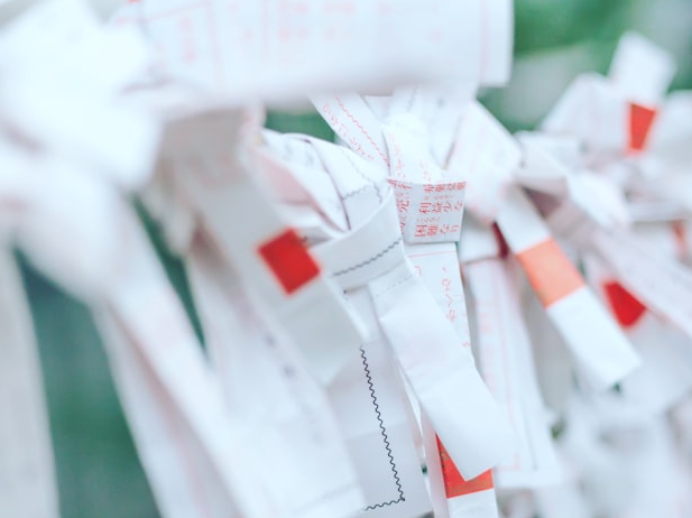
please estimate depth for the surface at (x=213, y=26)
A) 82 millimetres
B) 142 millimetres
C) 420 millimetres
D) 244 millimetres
D
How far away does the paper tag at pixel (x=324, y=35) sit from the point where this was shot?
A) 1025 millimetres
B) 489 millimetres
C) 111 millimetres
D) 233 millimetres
D
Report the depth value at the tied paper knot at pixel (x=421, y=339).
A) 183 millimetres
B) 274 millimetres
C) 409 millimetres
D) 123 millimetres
B
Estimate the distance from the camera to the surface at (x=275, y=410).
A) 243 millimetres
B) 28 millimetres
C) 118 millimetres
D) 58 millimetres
A
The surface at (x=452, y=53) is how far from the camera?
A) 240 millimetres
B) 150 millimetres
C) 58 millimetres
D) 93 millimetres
A
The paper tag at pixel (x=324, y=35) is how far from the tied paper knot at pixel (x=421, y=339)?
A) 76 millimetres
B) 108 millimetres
A
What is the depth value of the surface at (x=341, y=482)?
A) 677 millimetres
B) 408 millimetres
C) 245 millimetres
C
